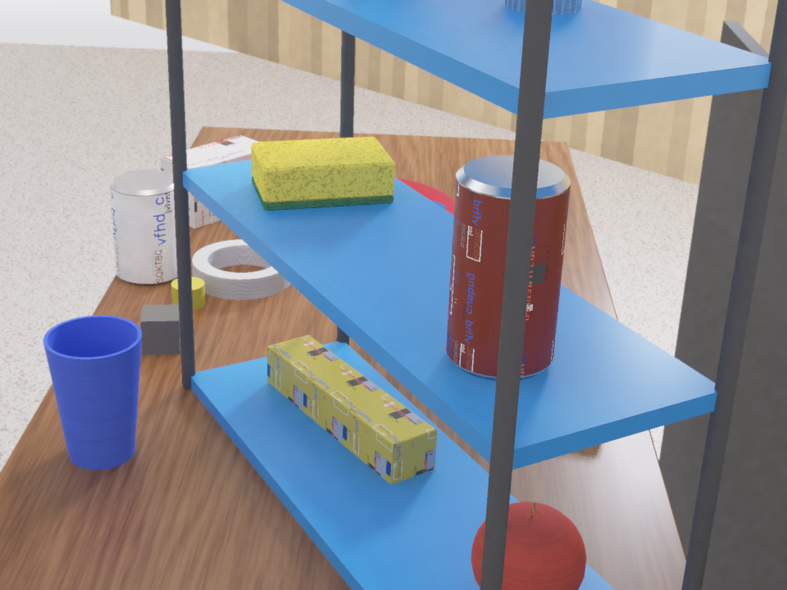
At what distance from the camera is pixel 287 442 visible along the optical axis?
3.421 ft

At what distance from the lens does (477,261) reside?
0.710 metres

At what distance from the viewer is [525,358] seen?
732 mm

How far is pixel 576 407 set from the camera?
0.715 metres

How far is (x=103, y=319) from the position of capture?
1030mm

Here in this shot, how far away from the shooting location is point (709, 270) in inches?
70.46

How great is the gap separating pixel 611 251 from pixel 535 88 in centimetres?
320.4

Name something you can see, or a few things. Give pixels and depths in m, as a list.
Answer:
- sponge [322,173]: 0.976 m
- cup [96,387]: 0.977 m

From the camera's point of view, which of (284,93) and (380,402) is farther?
(284,93)

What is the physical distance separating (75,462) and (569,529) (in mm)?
425

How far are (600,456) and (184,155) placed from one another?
43.7cm

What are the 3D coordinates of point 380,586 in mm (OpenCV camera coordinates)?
(-9, 205, 875)

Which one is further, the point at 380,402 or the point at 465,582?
the point at 380,402

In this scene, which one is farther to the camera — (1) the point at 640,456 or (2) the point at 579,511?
(1) the point at 640,456

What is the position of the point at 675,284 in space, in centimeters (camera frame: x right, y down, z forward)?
(80.1, -2.9, 352.5)

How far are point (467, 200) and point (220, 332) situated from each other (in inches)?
23.45

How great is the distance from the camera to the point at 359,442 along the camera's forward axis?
101.6 centimetres

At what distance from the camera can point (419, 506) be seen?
0.964 m
